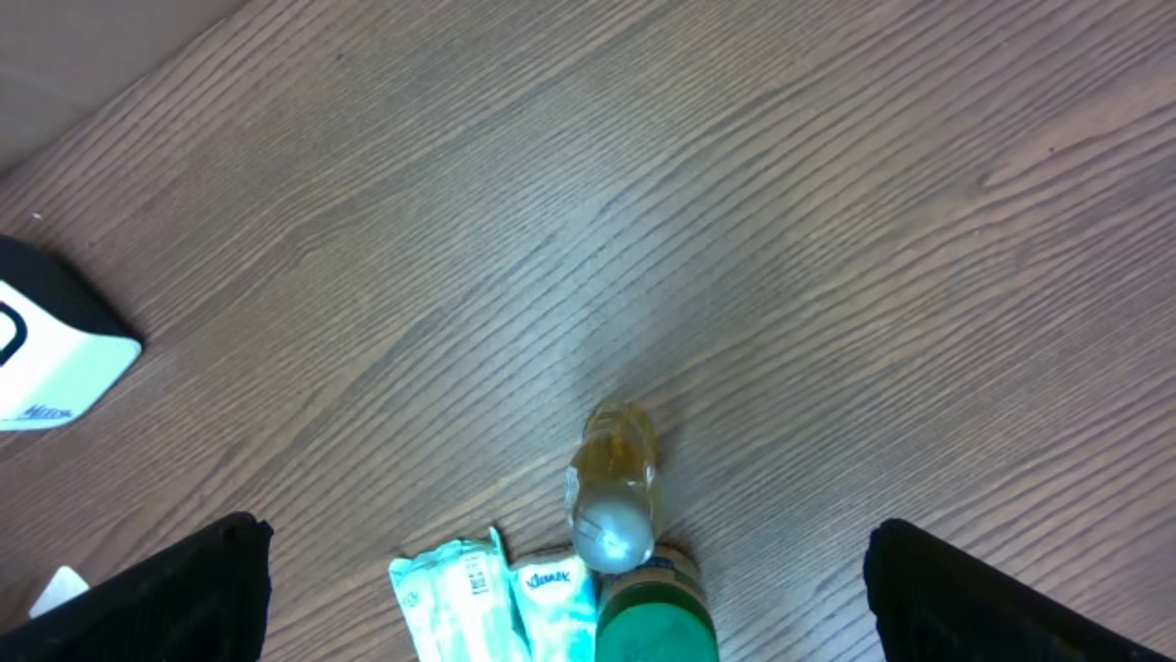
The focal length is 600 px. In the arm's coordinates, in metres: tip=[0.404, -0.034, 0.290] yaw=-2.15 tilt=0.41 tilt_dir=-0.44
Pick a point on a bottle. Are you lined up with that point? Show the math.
Bottle: at (610, 471)
Where the gripper would land: (611, 373)
Gap right in the image ≈ 0.002 m
Gap up in the image ≈ -0.027 m
Image right, in the arm's axes = (cos(yaw), sin(yaw)) = (cos(-2.15), sin(-2.15)) = (-0.547, -0.837)
Image up, in the arm's axes = (-sin(yaw), cos(yaw)) = (0.837, -0.547)
Move = gap right * image right + gap up * image up = 0.002 * (-0.547, -0.837) + (-0.027) * (0.837, -0.547) = (-0.024, 0.013) m
Goal = tip + move = (0.404, -0.034) + (-0.024, 0.013) = (0.380, -0.021) m
Length of the move = sqrt((-0.024)^2 + 0.013^2) = 0.027 m
Lined up (within 0.02 m)? 0.027 >= 0.02, so no
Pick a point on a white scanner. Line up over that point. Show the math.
White scanner: at (70, 350)
Where the gripper would land: (611, 373)
Gap right in the image ≈ -0.339 m
Gap up in the image ≈ 0.012 m
Image right, in the arm's axes = (cos(yaw), sin(yaw)) = (cos(-2.15), sin(-2.15)) = (-0.547, -0.837)
Image up, in the arm's axes = (-sin(yaw), cos(yaw)) = (0.837, -0.547)
Move = gap right * image right + gap up * image up = -0.339 * (-0.547, -0.837) + 0.012 * (0.837, -0.547) = (0.195, 0.277) m
Goal = tip + move = (0.404, -0.034) + (0.195, 0.277) = (0.599, 0.243) m
Length of the move = sqrt(0.195^2 + 0.277^2) = 0.339 m
Lined up before the move (within 0.02 m)? 0.339 >= 0.02, so no
